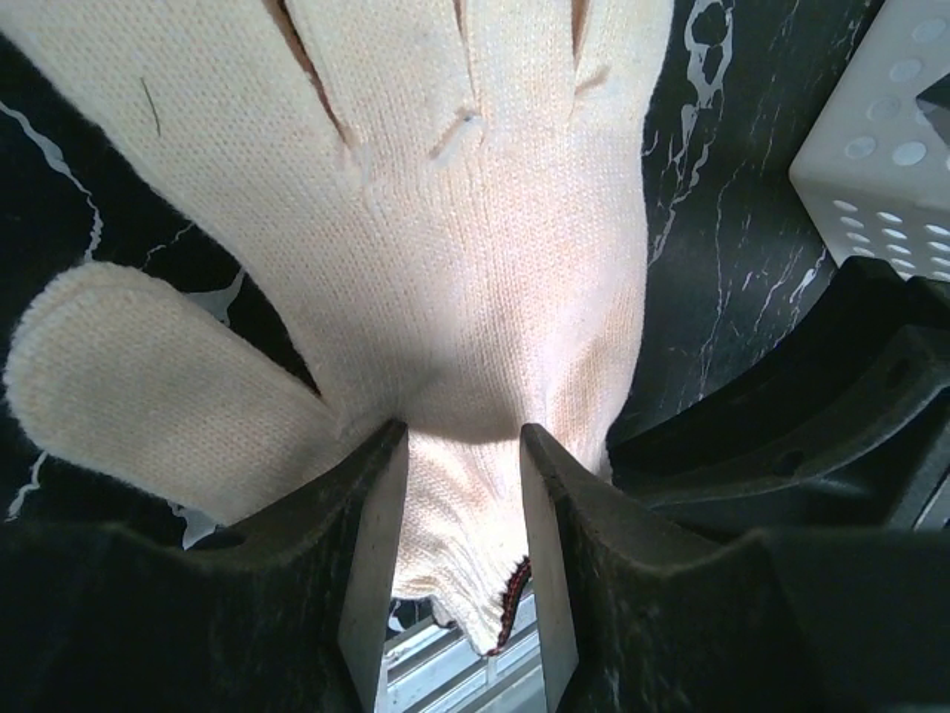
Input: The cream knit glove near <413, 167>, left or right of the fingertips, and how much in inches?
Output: Left 0.4 inches.
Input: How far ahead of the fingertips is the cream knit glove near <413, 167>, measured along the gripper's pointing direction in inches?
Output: About 0.8 inches.
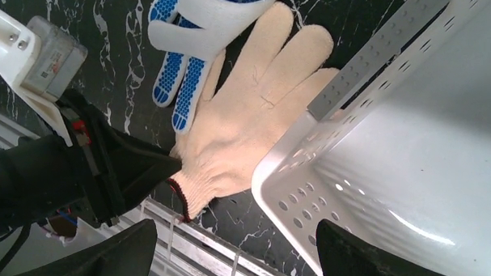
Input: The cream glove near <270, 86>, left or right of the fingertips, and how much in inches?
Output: Right 1.1 inches.
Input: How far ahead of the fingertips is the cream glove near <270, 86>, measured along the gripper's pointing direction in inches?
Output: About 6.2 inches.
